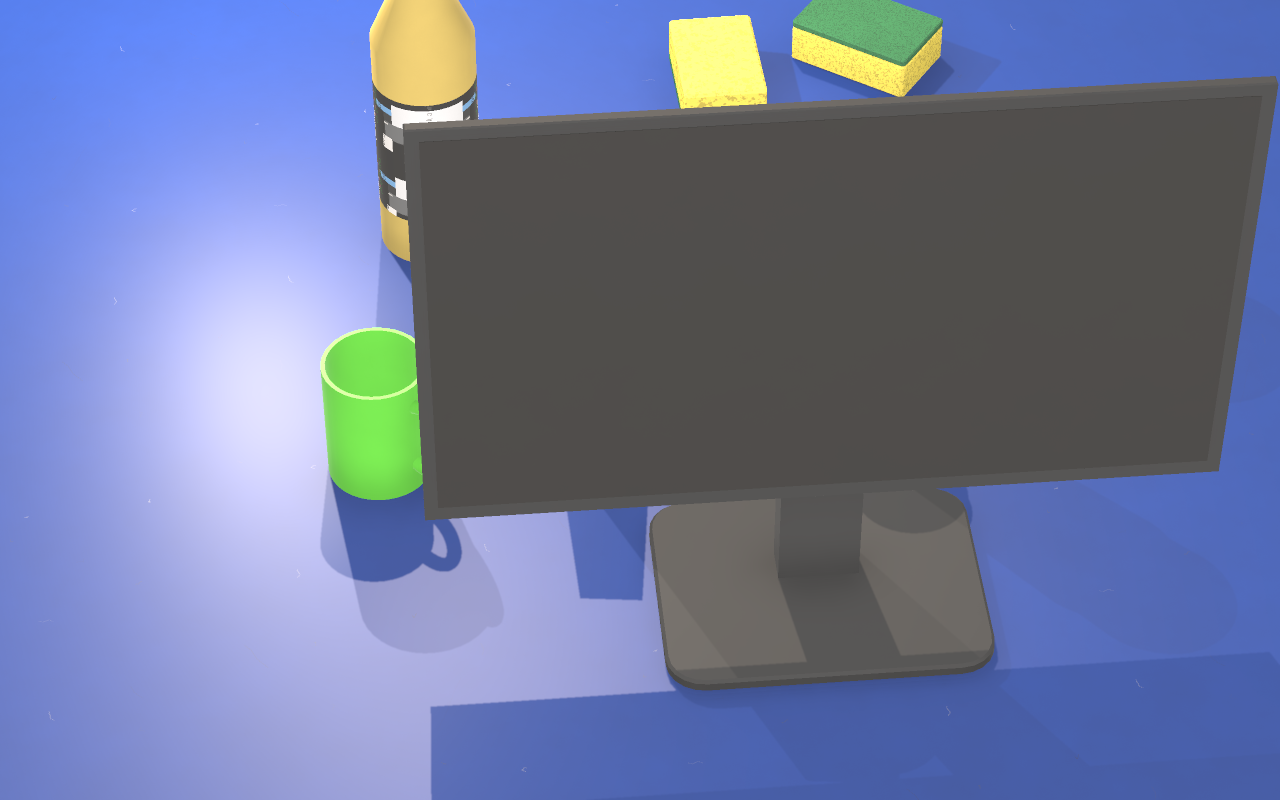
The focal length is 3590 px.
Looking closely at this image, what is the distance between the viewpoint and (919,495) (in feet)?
8.143

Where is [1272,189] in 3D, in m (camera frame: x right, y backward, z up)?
(0.483, -2.740, 0.161)

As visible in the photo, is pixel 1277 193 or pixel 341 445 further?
pixel 1277 193

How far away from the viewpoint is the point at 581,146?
2141 mm

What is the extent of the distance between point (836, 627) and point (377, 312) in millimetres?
460

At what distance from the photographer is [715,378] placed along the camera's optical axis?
2279 millimetres

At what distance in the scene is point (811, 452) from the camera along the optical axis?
2.332 metres

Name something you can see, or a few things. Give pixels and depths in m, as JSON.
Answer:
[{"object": "monitor", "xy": [828, 339], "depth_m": 2.265}, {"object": "mug", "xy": [372, 413], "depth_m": 2.436}]

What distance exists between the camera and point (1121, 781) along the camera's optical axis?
2.305 metres

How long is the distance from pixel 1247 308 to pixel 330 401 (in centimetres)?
68.9

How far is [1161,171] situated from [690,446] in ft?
1.166

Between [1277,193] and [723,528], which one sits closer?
[723,528]

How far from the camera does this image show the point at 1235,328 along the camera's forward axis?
7.515 feet

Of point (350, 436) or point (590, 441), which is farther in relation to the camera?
point (350, 436)

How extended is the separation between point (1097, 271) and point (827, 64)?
2.094 feet

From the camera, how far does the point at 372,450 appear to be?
8.071 ft

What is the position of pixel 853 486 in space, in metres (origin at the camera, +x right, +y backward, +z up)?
(0.140, -2.357, -0.057)

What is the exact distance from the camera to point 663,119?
6.998ft
